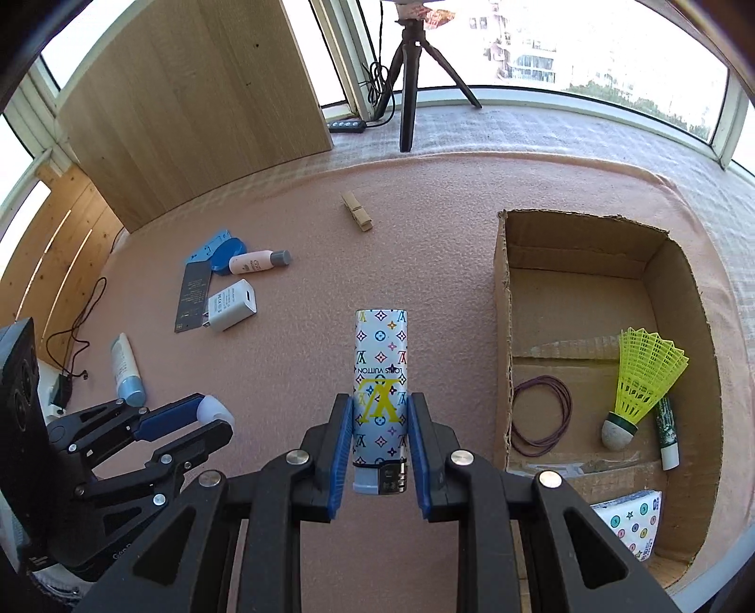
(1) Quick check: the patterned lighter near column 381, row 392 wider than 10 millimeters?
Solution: Yes.
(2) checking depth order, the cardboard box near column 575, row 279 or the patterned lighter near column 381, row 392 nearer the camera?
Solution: The patterned lighter.
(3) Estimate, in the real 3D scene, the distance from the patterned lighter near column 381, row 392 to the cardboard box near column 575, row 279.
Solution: 181 millimeters.
